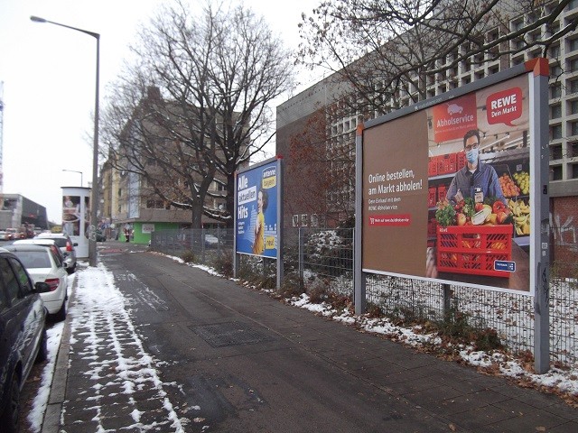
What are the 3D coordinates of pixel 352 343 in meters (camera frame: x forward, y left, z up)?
(7.15, -0.98, -1.95)

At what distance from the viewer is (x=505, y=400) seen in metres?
4.73

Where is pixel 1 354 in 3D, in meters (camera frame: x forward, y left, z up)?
(3.64, 2.25, -1.08)

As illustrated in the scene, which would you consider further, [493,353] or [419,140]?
[419,140]

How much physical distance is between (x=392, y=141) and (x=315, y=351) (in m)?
3.83

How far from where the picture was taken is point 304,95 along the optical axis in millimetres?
29438

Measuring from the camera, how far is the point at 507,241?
5.75 m

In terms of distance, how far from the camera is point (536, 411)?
4.43 m

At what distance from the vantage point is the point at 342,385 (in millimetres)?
5293

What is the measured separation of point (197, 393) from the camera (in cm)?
506

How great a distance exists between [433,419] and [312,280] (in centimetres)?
651

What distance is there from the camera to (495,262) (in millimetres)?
5883

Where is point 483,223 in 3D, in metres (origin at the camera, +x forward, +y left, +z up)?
(6.09, -2.54, -0.09)

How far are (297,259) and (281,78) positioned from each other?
62.5 feet

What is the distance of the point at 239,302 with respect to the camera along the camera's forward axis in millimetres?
11016

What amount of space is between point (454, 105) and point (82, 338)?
22.3 ft

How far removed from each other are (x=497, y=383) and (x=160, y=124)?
85.6ft

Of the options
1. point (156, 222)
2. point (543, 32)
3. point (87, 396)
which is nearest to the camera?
point (87, 396)

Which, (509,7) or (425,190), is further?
(509,7)

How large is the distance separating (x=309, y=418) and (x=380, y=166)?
16.8 ft

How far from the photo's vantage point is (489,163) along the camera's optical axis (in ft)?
19.8

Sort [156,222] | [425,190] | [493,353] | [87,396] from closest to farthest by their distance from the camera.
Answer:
[87,396] < [493,353] < [425,190] < [156,222]
